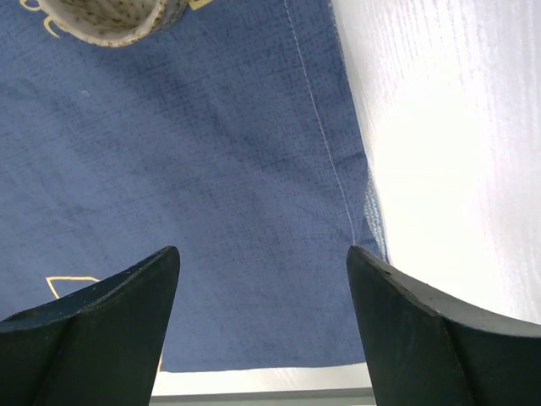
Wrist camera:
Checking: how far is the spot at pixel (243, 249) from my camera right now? 0.258 m
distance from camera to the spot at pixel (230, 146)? 0.215 m
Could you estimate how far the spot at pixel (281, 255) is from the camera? 0.252 m
